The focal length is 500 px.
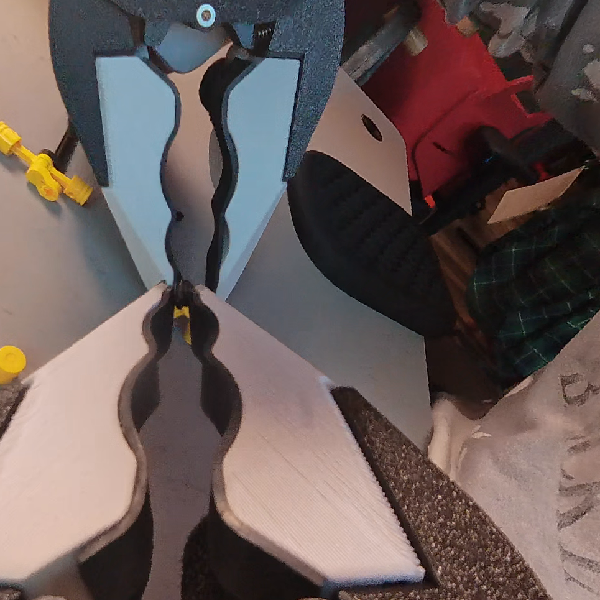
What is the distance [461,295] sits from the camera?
2.895 metres

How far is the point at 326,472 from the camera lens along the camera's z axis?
8.0 cm

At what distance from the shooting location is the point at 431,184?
47.40 inches

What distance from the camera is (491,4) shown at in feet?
1.130

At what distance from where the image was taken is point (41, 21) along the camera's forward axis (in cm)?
25.4

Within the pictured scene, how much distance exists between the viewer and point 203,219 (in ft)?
0.908

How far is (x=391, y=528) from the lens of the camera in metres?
0.073

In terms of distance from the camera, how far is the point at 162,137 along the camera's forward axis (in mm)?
169

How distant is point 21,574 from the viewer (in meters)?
0.054
